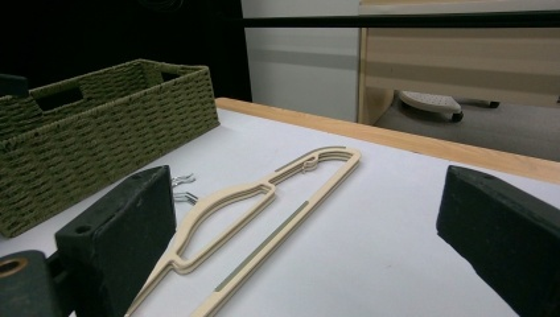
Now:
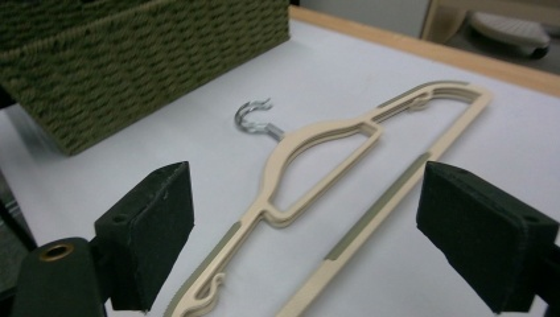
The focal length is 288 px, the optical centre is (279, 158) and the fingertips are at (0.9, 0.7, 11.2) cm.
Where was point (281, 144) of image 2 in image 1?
[195, 207]
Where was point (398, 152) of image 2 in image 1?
[289, 204]
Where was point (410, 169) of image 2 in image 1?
[291, 216]
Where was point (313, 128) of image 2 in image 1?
[222, 192]
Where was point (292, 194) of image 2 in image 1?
[198, 246]
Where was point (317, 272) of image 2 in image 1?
[204, 302]
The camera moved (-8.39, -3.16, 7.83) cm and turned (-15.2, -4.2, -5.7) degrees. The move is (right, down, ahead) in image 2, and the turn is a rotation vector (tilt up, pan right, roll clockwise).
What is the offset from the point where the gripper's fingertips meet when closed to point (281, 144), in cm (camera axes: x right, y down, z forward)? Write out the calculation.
In image 1: (195, 207)
Lens distortion: small
With the camera's turn undone = (195, 207) rotated by (15.2, 4.2, 5.7) degrees = (217, 123)
Parallax in x = 217 - 281 = -64 px
Pixels from centre = 217 - 279 = -62 px
Depth = (focal length × move right - pixels from centre × move ahead) / parallax = (288 × (-8.39) - (-62) × 7.83) / (-64) = (-2416.32 - (-485.46)) / (-64) = -1930.86 / (-64) = 30.2 cm
Right of the camera = (x - centre x) × depth / focal length = (281 - 279) × 30.2 / 288 = 0.2 cm
Down from the camera = (y - centre y) × depth / focal length = (144 - 158) × 30.2 / 288 = -1.5 cm
Offset = (right, down, depth) - fingertips = (0.2, -1.5, 30.2) - (0.9, 0.7, 11.2) = (-0.7, -2.2, 19.0) cm
Between the fingers? no
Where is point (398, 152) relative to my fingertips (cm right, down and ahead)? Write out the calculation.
In image 1: (289, 204)
Lens distortion: small
With the camera's turn undone = (289, 204) rotated by (15.2, 4.2, 5.7) degrees = (309, 129)
Parallax in x = 309 - 398 = -89 px
Pixels from centre = 309 - 279 = 30 px
Depth = (focal length × move right - pixels from centre × move ahead) / parallax = (288 × (-8.39) - 30 × 7.83) / (-89) = (-2416.32 - 234.9) / (-89) = -2651.22 / (-89) = 29.8 cm
Right of the camera = (x - centre x) × depth / focal length = (398 - 279) × 29.8 / 288 = 12.3 cm
Down from the camera = (y - centre y) × depth / focal length = (152 - 158) × 29.8 / 288 = -0.6 cm
Offset = (right, down, depth) - fingertips = (12.3, -0.6, 29.8) - (0.9, 0.7, 11.2) = (11.4, -1.3, 18.6) cm
Between the fingers? no
